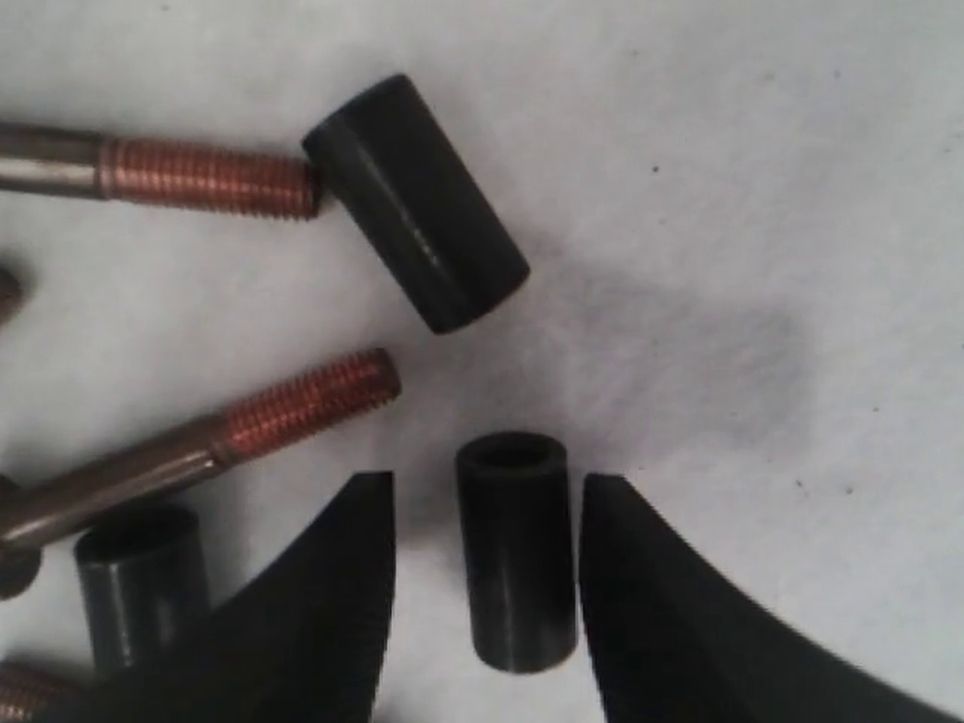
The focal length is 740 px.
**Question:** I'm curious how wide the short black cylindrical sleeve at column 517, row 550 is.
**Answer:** 0.017 m

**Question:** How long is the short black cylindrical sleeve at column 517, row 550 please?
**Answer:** 0.036 m

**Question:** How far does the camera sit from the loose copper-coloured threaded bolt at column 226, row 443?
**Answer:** 0.112 m

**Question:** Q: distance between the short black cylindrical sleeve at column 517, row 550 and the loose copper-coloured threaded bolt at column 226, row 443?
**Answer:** 0.046 m

